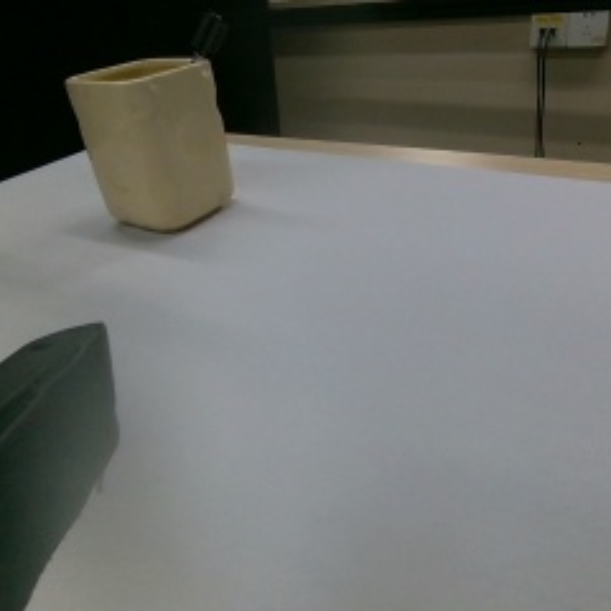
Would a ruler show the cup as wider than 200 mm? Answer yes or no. No.
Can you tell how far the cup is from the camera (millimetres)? 370
